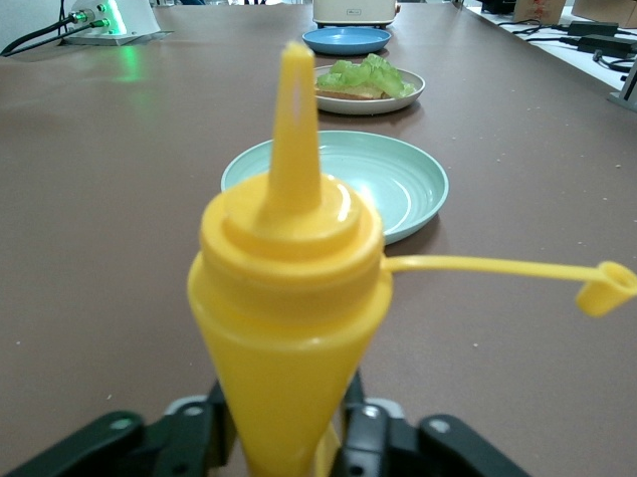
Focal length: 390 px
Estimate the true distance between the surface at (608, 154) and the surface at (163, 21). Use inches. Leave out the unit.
50.7
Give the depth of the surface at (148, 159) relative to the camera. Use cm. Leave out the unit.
43.8
